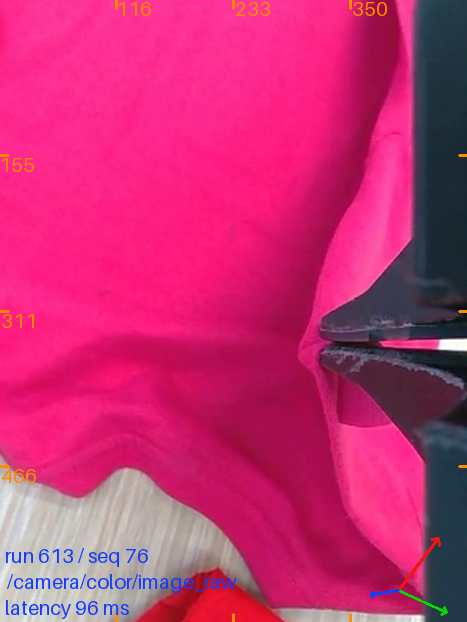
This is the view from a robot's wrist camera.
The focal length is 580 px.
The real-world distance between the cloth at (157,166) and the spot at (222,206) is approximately 1.8in.
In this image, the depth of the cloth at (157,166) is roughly 13.5in.
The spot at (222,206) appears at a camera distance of 13.3in.
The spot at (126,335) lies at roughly 11.9in from the camera.
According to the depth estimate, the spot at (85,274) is 12.5in from the camera.
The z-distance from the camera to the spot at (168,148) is 13.7in.
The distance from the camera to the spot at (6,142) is 13.4in.
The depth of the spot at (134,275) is 12.5in.
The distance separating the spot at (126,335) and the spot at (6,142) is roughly 5.4in.
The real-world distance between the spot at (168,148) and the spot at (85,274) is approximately 3.7in.
